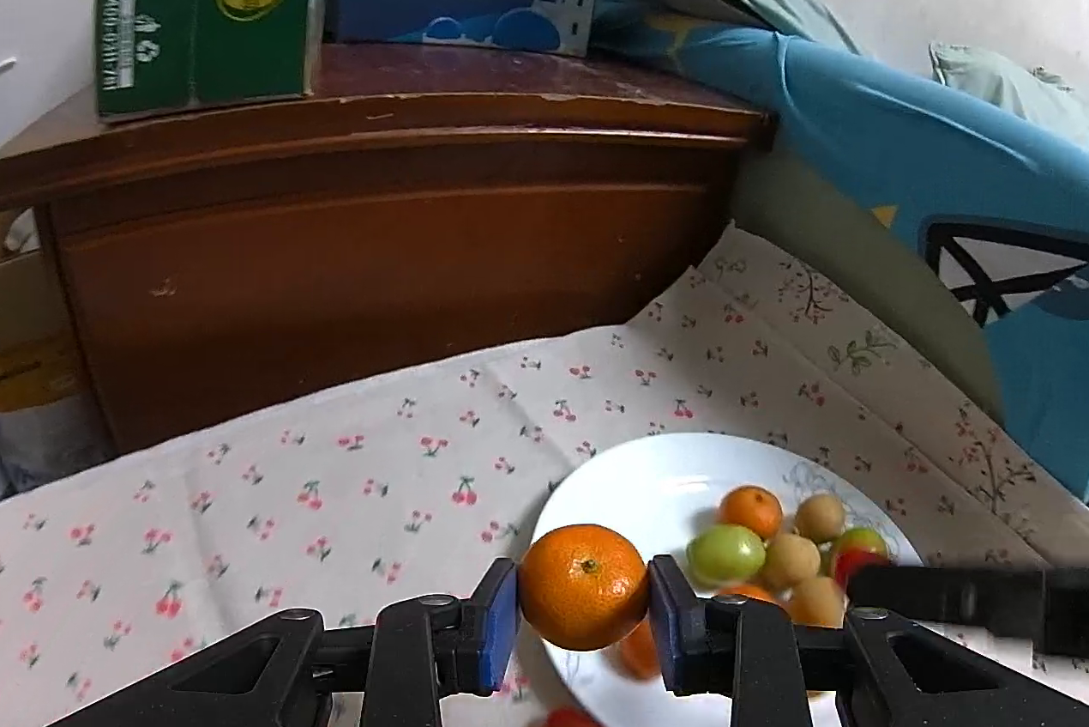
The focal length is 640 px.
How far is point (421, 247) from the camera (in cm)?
36.1
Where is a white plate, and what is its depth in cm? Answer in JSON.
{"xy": [639, 484], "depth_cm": 32.4}
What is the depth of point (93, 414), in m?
0.316
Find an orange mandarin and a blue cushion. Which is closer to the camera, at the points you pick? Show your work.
Orange mandarin: pixel (582, 585), depth ≈ 13.8 cm
Blue cushion: pixel (972, 184), depth ≈ 28.7 cm
Depths: 13.8 < 28.7
Answer: orange mandarin
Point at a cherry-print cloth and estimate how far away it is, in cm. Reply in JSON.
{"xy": [285, 494], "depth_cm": 28.5}
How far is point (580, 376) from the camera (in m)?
0.403
